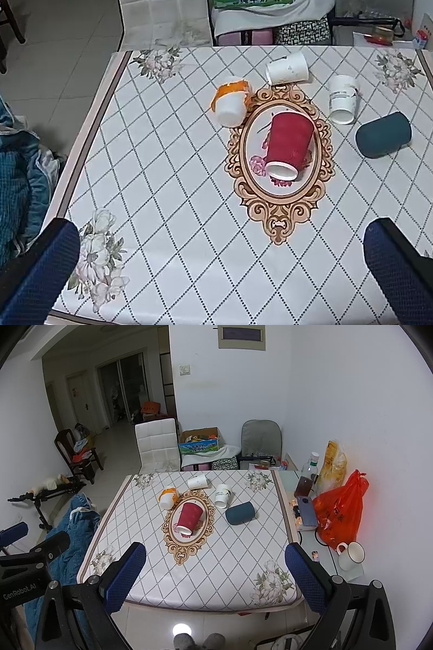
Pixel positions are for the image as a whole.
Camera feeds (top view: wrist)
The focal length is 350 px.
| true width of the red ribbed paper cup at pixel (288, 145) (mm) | 82 |
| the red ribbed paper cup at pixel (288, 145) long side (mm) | 134 |
